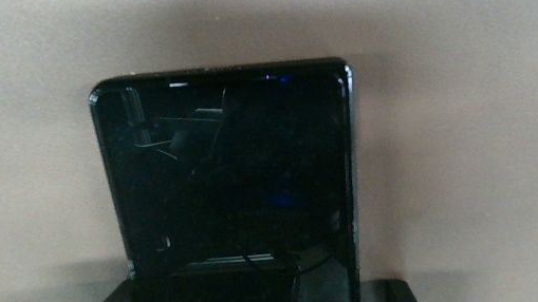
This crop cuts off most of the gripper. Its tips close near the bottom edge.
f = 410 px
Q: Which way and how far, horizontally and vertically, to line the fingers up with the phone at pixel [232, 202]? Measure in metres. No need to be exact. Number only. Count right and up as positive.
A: -0.01, +0.05
